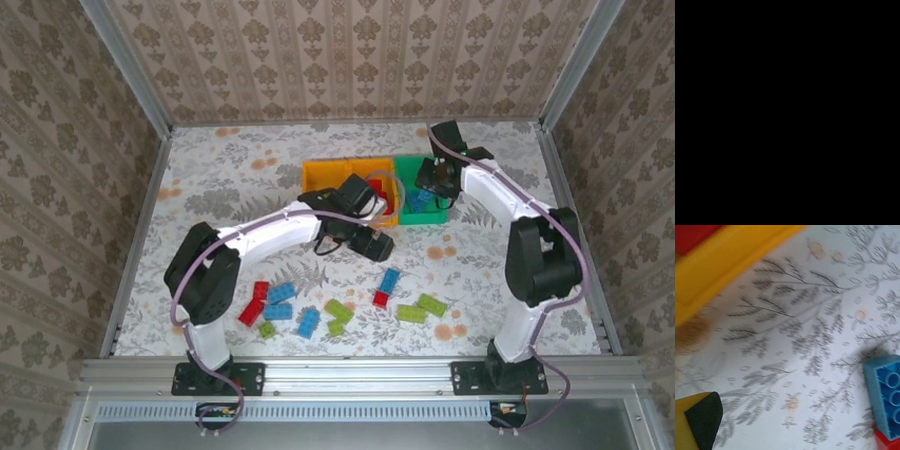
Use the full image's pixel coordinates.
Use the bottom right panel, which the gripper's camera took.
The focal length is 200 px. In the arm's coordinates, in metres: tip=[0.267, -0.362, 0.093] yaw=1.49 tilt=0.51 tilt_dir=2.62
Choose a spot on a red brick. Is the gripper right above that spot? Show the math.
Red brick: pixel (899, 442)
Where the gripper would land: (795, 368)
Error right in the picture ≈ 0.085 m
Error up in the picture ≈ -0.064 m
Picture right, in the arm's axes = (cos(yaw), sin(yaw)) = (cos(1.49), sin(1.49)) = (0.081, 0.997)
Picture up, in the arm's axes = (-sin(yaw), cos(yaw)) = (-0.997, 0.081)
Move = error right × picture right + error up × picture up = 0.085 × (0.081, 0.997) + (-0.064) × (-0.997, 0.081) = (0.071, 0.080) m
New position = tip + move = (0.267, -0.362) + (0.071, 0.080) = (0.338, -0.282) m
Distance to move = √(0.071² + 0.080²) = 0.107 m
Lined up (within 0.02 m)? 0.107 ≥ 0.02, so no
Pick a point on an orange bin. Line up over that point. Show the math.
Orange bin: pixel (724, 252)
Where the gripper would land: (795, 368)
Error right in the picture ≈ -0.045 m
Error up in the picture ≈ 0.078 m
Picture right, in the arm's axes = (cos(yaw), sin(yaw)) = (cos(1.49), sin(1.49)) = (0.081, 0.997)
Picture up, in the arm's axes = (-sin(yaw), cos(yaw)) = (-0.997, 0.081)
Move = error right × picture right + error up × picture up = -0.045 × (0.081, 0.997) + 0.078 × (-0.997, 0.081) = (-0.081, -0.039) m
New position = tip + move = (0.267, -0.362) + (-0.081, -0.039) = (0.186, -0.401) m
Distance to move = √((-0.081)² + (-0.039)²) = 0.090 m
Lined up before the move (within 0.02 m)? 0.090 ≥ 0.02, so no
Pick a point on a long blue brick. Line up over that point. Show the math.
Long blue brick: pixel (890, 396)
Where the gripper would land: (795, 368)
Error right in the picture ≈ 0.076 m
Error up in the picture ≈ -0.024 m
Picture right, in the arm's axes = (cos(yaw), sin(yaw)) = (cos(1.49), sin(1.49)) = (0.081, 0.997)
Picture up, in the arm's axes = (-sin(yaw), cos(yaw)) = (-0.997, 0.081)
Move = error right × picture right + error up × picture up = 0.076 × (0.081, 0.997) + (-0.024) × (-0.997, 0.081) = (0.030, 0.074) m
New position = tip + move = (0.267, -0.362) + (0.030, 0.074) = (0.297, -0.288) m
Distance to move = √(0.030² + 0.074²) = 0.080 m
Lined up before the move (within 0.02 m)? 0.080 ≥ 0.02, so no
